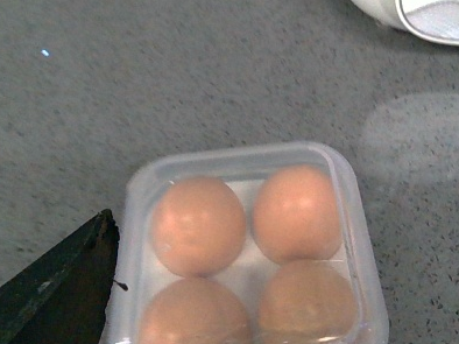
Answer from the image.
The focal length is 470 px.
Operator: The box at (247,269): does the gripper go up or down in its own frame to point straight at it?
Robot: down
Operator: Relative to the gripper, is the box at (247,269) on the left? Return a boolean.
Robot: true
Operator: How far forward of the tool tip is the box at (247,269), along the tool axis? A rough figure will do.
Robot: 5 centimetres
